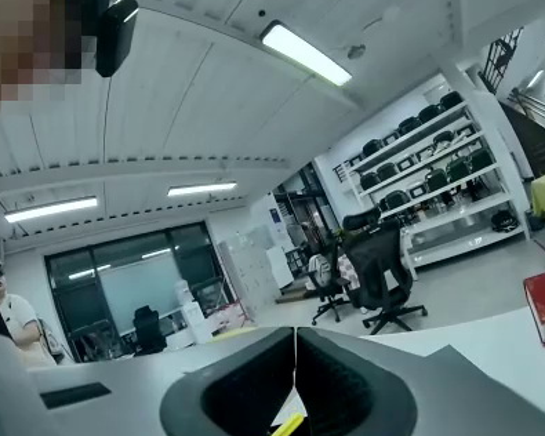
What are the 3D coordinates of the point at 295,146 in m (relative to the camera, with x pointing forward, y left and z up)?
(4.199, -0.469, 1.479)

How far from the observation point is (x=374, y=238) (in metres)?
1.493

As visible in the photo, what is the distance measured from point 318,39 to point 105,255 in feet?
16.847

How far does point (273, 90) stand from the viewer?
2404 millimetres

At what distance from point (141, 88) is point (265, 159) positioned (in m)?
2.831

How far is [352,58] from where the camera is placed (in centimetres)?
170.2

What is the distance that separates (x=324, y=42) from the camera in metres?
1.846

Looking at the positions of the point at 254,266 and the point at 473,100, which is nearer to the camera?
the point at 473,100

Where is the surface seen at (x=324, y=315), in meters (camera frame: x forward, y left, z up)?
(2.738, -0.734, -1.397)

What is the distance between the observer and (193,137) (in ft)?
8.952

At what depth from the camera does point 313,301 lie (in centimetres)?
366.6

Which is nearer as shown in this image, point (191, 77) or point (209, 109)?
point (191, 77)

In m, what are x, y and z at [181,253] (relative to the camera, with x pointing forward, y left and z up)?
(4.828, 2.199, -0.827)

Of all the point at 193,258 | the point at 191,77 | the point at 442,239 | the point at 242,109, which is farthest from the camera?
the point at 193,258

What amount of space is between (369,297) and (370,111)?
309.0cm

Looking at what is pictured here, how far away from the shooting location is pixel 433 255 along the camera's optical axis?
2456mm

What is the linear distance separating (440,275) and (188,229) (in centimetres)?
527.7

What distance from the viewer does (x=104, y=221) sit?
3670mm

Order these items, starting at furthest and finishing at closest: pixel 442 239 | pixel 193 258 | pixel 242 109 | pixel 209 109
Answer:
1. pixel 193 258
2. pixel 442 239
3. pixel 242 109
4. pixel 209 109

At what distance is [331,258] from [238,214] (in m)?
3.276

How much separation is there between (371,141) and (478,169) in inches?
62.08

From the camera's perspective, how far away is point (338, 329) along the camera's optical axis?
2180 mm
